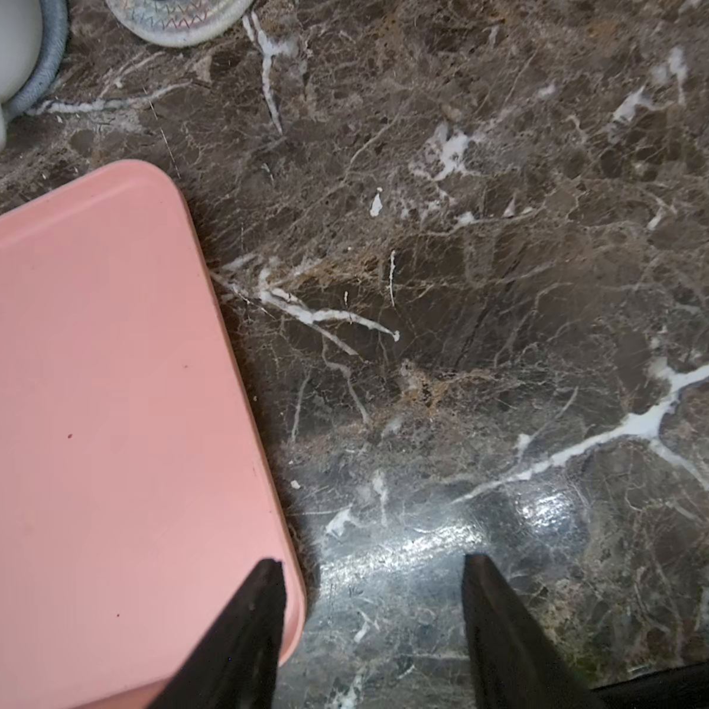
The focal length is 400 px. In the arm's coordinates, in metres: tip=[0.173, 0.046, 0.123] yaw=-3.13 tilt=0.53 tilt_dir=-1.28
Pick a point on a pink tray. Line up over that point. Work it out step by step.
Pink tray: at (46, 518)
Going straight down, the gripper lands at: (406, 463)
Error right in the image: about -0.210 m
Error up in the image: about -0.034 m
Image right, in the arm's axes = (cos(yaw), sin(yaw)) = (cos(-3.13), sin(-3.13)) = (-1.000, -0.012)
Image up, in the arm's axes = (-sin(yaw), cos(yaw)) = (0.012, -1.000)
Move = error right * image right + error up * image up = -0.210 * (-1.000, -0.012) + (-0.034) * (0.012, -1.000) = (0.210, 0.037) m
New position = tip + move = (0.173, 0.046) + (0.210, 0.037) = (0.383, 0.083) m
Distance to move = sqrt(0.210^2 + 0.037^2) = 0.213 m
Lined up to begin with (within 0.02 m)? 0.213 >= 0.02, so no
